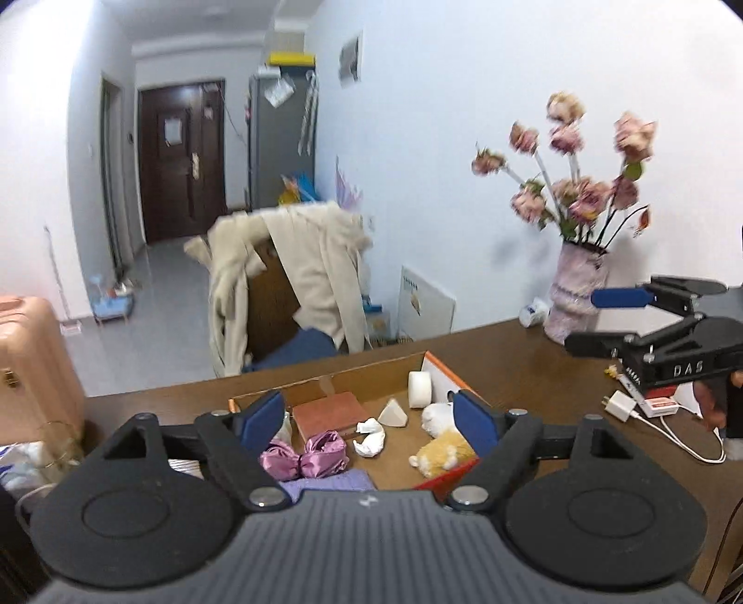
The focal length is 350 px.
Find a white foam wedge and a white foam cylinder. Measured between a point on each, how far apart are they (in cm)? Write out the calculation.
White foam wedge: at (394, 414), depth ≈ 49.8 cm
White foam cylinder: at (420, 389), depth ≈ 51.1 cm
Gap across the image ≈ 5.4 cm
Depth gap = 51.1 - 49.8 = 1.3 cm
Total distance = √(gap across the image² + depth gap²) = √(5.4² + 1.3²) = 5.6 cm
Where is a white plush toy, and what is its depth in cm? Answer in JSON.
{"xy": [437, 414], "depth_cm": 46.9}
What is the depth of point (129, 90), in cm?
268.2
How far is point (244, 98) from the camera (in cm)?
355.2
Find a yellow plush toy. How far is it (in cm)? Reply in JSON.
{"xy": [444, 456], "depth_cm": 39.2}
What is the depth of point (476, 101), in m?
0.969
